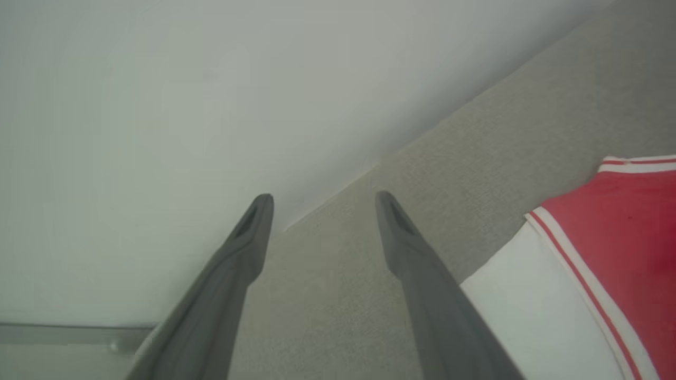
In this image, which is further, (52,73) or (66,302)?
(66,302)

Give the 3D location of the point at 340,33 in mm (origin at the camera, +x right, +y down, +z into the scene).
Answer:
(7, -183, 313)

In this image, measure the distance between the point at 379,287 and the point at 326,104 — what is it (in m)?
0.256

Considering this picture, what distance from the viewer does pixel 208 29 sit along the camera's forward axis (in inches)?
10.45

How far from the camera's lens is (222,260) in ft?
0.241

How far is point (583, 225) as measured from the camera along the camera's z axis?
0.212 meters

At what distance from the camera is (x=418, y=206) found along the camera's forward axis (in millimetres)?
287

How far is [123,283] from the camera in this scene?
50.2 centimetres

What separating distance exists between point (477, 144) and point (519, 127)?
5.1 cm

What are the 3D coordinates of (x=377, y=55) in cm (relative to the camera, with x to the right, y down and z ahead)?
(5.8, -17.4, 35.0)

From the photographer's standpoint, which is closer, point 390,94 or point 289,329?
point 289,329

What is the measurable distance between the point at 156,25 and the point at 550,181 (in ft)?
1.372

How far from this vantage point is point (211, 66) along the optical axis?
291mm

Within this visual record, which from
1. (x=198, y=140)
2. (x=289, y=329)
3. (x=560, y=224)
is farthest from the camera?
(x=198, y=140)

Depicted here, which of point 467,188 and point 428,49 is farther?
point 428,49

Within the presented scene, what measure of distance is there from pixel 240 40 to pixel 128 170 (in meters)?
0.232

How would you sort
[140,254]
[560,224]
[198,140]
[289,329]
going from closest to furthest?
[560,224] < [289,329] < [198,140] < [140,254]

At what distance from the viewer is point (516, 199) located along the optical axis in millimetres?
248

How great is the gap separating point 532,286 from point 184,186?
442mm

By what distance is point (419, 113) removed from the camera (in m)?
0.450

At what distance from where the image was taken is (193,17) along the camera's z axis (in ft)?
0.833

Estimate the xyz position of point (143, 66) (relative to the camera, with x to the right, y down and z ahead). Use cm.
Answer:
(-20.3, -12.4, 26.7)

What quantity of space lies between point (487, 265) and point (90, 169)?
18.55 inches
